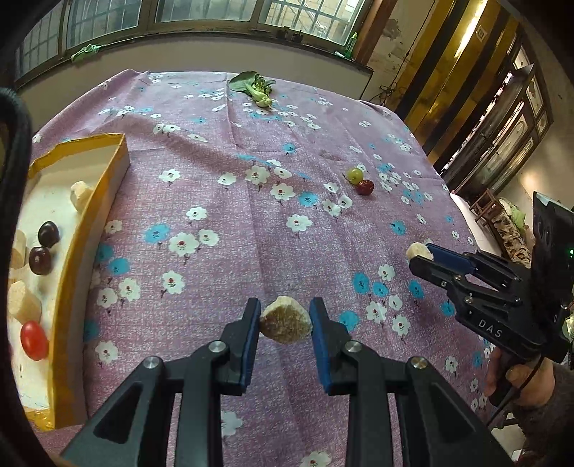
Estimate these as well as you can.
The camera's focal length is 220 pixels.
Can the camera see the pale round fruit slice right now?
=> yes
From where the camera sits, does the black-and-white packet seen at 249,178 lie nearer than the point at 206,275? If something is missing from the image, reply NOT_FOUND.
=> NOT_FOUND
